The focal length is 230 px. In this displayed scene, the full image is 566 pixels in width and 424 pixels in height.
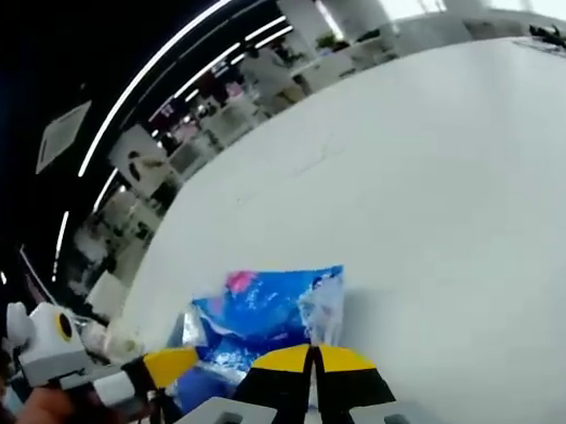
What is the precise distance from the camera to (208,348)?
159mm

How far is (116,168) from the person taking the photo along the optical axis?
3.489 meters

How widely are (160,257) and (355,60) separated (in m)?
3.382

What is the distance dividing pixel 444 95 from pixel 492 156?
0.754 ft

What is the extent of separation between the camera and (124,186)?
11.881 feet

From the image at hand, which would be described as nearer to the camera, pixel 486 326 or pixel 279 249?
pixel 486 326

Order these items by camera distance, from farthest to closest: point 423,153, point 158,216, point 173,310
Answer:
point 158,216 → point 173,310 → point 423,153

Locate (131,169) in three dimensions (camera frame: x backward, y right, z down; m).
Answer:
(-2.675, -2.144, -0.654)

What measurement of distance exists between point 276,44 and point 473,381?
5027mm

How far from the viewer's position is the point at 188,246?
490mm

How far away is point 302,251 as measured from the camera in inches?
10.08

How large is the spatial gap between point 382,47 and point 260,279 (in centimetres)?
363.1

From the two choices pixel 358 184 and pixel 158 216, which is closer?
pixel 358 184

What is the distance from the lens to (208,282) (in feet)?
1.091

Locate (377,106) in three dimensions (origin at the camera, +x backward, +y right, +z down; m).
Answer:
(-0.435, 0.198, -0.239)

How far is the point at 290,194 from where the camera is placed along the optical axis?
365 millimetres

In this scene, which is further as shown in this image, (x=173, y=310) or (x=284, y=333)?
(x=173, y=310)

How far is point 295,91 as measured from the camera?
8.351 ft

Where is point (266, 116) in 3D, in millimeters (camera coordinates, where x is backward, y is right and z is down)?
(-2743, -228, -1228)

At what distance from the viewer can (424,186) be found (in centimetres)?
21.1

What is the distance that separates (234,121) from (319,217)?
102.21 inches

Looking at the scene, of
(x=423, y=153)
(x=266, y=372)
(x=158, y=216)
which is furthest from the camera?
(x=158, y=216)

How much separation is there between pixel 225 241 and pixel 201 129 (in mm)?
2871
